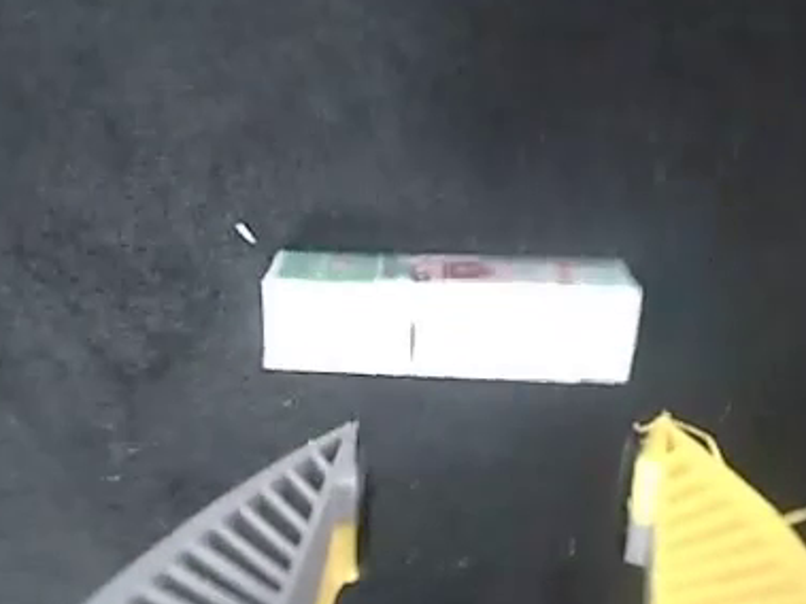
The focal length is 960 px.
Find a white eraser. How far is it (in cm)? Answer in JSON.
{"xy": [449, 317], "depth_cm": 22.6}
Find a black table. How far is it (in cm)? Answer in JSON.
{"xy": [22, 26], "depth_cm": 21.3}
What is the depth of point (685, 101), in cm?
22.2
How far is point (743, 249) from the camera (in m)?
0.234
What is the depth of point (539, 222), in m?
0.231
